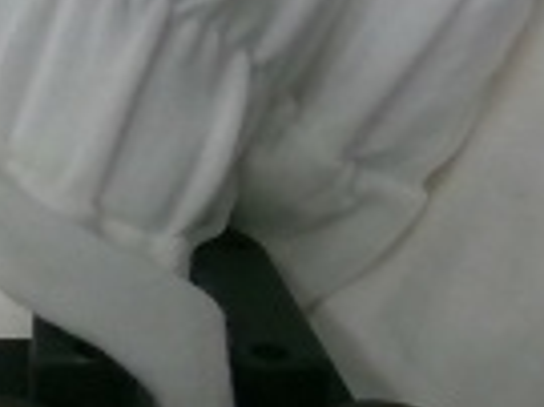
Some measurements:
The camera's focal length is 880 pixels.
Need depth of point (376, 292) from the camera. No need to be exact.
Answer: Approximately 123 mm.
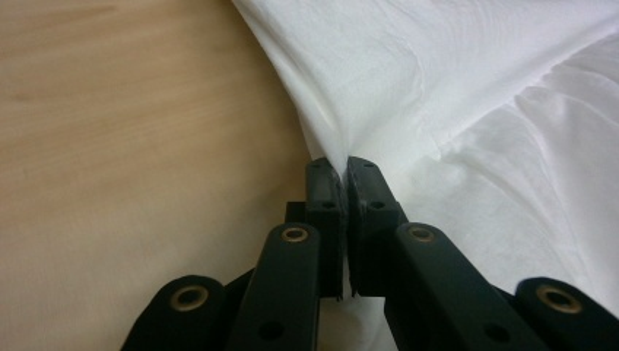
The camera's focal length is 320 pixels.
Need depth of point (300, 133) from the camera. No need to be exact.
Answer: Approximately 155 mm.
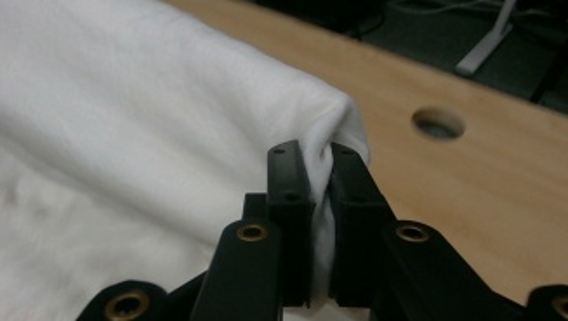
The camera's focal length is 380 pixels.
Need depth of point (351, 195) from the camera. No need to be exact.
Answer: Approximately 80 mm.
